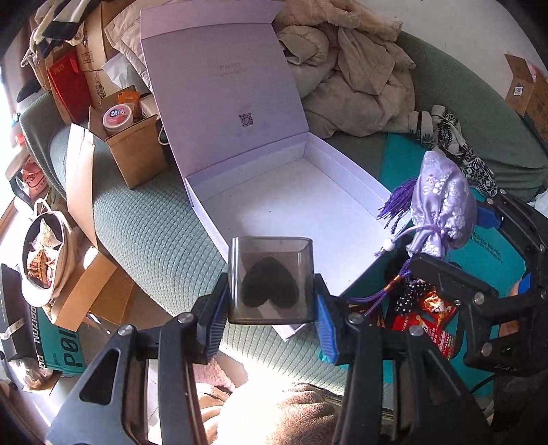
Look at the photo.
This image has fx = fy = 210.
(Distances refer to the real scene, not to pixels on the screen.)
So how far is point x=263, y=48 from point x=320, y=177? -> ~24.7 cm
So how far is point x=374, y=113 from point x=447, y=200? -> ~43.0 cm
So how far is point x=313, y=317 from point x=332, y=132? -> ~43.4 cm
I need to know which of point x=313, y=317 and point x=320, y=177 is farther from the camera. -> Point x=320, y=177 is deeper.
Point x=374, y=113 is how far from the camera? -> About 41.6 cm from the camera.
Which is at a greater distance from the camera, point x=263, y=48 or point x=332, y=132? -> Point x=332, y=132 lies farther out.
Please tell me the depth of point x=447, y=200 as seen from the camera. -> Close to 9.3 cm.
